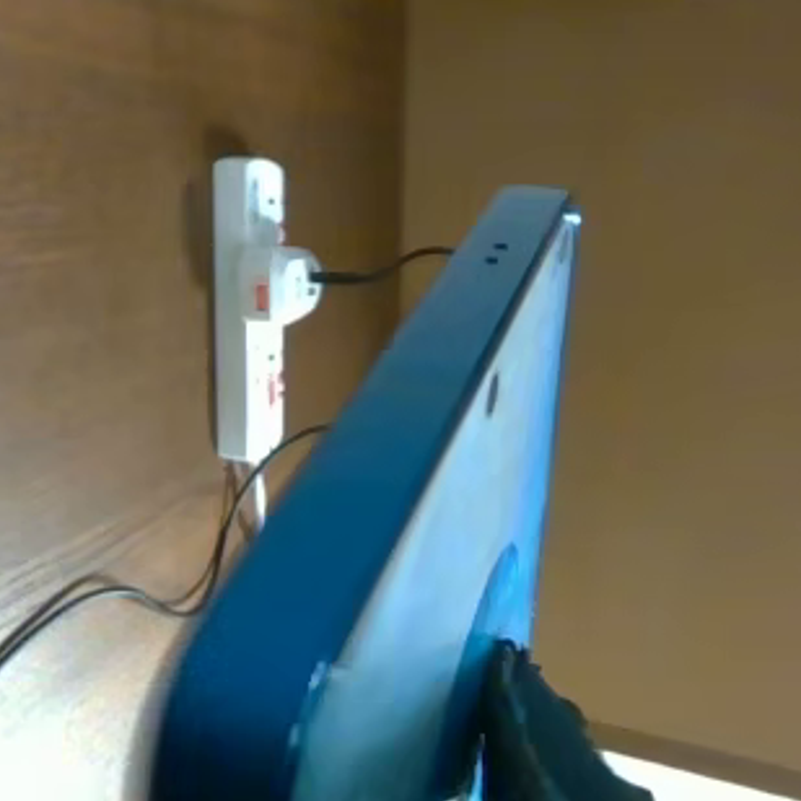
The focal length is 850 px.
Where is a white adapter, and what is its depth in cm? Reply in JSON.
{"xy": [265, 299], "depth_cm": 54.4}
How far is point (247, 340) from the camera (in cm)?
57.2
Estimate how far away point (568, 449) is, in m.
0.94
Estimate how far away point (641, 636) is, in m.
0.95
